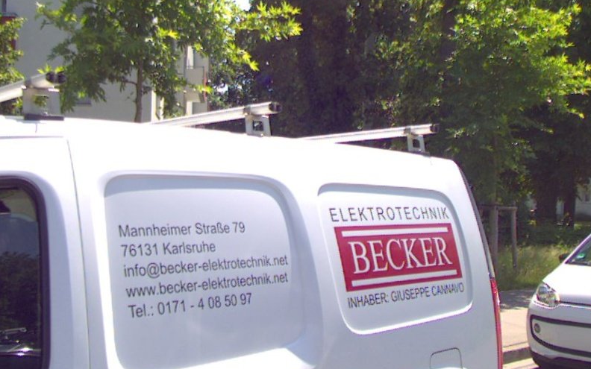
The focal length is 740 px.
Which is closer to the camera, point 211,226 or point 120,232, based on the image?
point 120,232

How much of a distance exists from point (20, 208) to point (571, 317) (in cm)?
584

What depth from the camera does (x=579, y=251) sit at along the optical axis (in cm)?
763

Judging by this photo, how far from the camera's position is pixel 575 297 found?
269 inches

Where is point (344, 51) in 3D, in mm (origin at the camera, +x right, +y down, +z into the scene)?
(989, -2722, 16148)

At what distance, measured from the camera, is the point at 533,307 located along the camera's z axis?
280 inches

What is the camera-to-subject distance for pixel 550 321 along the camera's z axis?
6.91m

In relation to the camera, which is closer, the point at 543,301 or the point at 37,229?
the point at 37,229

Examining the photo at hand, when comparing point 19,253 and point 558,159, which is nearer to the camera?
point 19,253

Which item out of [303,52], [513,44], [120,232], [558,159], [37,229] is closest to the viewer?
[37,229]

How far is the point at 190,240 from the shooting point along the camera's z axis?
221 cm

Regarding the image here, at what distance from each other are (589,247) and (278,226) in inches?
235

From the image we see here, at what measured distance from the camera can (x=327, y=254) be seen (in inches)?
102

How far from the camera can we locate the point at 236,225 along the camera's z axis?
7.57ft

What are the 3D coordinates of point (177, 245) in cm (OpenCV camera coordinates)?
(-35, 17, 215)

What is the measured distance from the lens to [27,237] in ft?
6.30

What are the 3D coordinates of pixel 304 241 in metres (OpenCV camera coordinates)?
(0.02, 0.19, 2.54)

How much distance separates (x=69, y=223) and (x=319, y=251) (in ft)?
3.15

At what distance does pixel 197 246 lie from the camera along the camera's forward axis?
2.20m

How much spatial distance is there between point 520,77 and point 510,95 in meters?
0.38

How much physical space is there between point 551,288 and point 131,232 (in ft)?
19.9

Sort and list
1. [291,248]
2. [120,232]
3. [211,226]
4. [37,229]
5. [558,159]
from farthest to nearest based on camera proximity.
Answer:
[558,159] > [291,248] > [211,226] > [120,232] > [37,229]

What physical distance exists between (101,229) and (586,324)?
5.70 m
